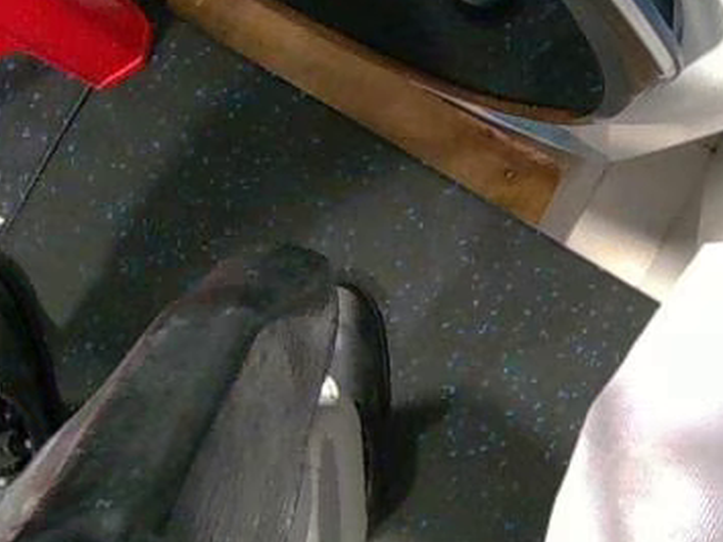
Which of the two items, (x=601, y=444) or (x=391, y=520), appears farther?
(x=391, y=520)

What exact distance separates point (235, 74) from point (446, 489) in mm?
356

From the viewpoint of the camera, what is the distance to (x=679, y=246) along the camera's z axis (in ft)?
2.339

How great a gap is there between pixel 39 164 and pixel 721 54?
0.525m

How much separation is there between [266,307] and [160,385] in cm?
1.4

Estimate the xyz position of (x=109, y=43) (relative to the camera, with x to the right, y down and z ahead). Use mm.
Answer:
(-173, -158, 591)

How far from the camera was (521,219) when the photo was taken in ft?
2.215

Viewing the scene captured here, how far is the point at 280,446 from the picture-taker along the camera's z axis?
0.082 meters

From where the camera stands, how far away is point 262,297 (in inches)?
3.13

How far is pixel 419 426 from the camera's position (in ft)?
2.112

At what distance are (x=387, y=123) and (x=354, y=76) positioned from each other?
0.046 meters

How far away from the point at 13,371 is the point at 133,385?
0.599 m

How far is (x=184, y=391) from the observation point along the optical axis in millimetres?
67

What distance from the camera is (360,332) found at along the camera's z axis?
625 mm

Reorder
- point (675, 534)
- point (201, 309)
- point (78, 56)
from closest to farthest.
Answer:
point (201, 309) < point (675, 534) < point (78, 56)

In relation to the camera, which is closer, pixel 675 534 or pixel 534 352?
pixel 675 534

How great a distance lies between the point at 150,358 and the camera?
0.235ft

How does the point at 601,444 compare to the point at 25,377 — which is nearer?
the point at 601,444

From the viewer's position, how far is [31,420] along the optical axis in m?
0.621

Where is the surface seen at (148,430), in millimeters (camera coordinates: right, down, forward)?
(-15, 12, 64)

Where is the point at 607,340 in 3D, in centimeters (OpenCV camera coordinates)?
(19.3, 5.4, 63.0)

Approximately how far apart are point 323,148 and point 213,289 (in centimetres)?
56.1

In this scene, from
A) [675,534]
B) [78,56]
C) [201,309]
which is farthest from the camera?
[78,56]
